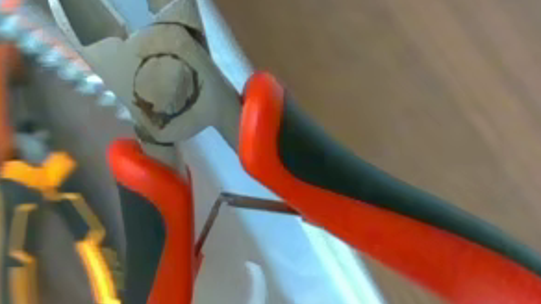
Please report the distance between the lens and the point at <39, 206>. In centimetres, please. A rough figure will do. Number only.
30

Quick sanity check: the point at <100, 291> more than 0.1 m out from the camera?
yes

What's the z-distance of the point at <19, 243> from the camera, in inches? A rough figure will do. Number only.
11

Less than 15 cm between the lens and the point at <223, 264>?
no

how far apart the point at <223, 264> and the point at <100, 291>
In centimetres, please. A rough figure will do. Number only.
8

